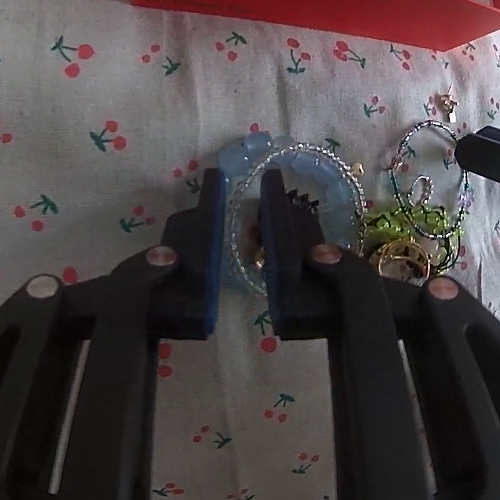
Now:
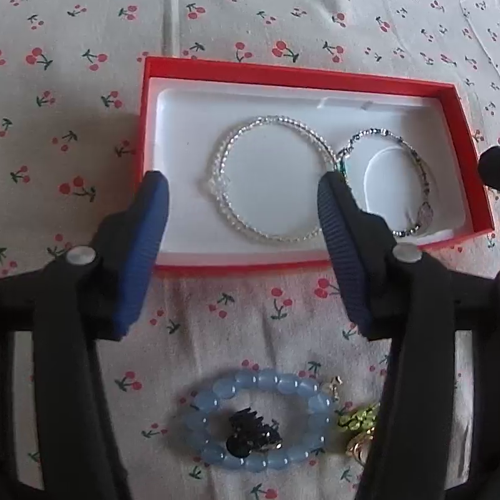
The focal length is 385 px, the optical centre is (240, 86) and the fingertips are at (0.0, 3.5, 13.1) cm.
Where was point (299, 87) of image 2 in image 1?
out of view
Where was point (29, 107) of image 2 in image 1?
out of view
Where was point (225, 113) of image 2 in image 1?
out of view
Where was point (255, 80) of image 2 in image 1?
out of view
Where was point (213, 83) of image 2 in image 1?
out of view
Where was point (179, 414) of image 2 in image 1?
[173, 194]
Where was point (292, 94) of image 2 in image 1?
out of view
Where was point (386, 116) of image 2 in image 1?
out of view
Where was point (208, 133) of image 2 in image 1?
out of view
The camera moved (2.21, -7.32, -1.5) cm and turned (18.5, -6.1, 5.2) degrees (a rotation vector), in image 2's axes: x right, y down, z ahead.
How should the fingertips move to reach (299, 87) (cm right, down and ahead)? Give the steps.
Match in image 1: out of view, so can't triangulate
Estimated depth ≈ 19.3 cm
Right of the camera = (x − centre x) × depth ÷ focal length = (299 − 240) × 19.3 ÷ 385 = 3.0 cm
Down from the camera = (y − centre y) × depth ÷ focal length = (87 − 86) × 19.3 ÷ 385 = 0.1 cm
Offset = (right, down, depth) − fingertips = (3.0, 0.1, 19.3) − (0.0, 3.5, 13.1) = (3.0, -3.4, 6.2) cm
Between the fingers? no
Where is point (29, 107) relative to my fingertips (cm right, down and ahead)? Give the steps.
Match in image 1: out of view, so can't triangulate
Estimated depth ≈ 19.4 cm
Right of the camera ≈ -12.0 cm
Down from the camera ≈ 1.1 cm
Offset = (right, down, depth) − fingertips = (-12.0, 1.1, 19.4) − (0.0, 3.5, 13.1) = (-12.0, -2.4, 6.3) cm
Between the fingers? no
